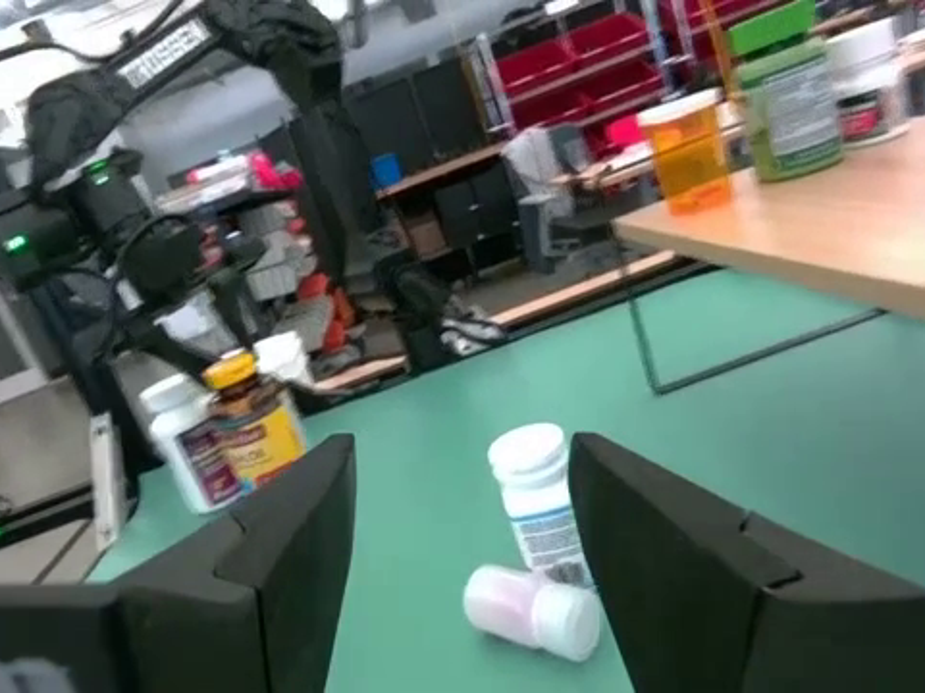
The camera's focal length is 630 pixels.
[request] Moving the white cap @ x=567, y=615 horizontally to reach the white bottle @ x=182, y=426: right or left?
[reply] left
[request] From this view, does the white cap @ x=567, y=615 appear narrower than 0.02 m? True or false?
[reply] False
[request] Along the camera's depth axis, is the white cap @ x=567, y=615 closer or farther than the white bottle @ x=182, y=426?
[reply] closer
